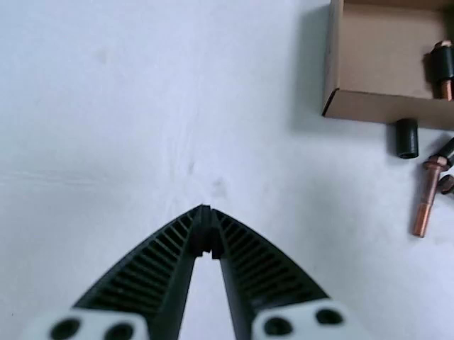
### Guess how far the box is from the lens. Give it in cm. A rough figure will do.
about 28 cm

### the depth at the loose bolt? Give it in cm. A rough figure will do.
about 28 cm

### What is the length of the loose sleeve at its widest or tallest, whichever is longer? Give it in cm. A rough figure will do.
about 4 cm

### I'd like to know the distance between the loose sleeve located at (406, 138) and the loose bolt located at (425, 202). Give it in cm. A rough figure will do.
about 6 cm

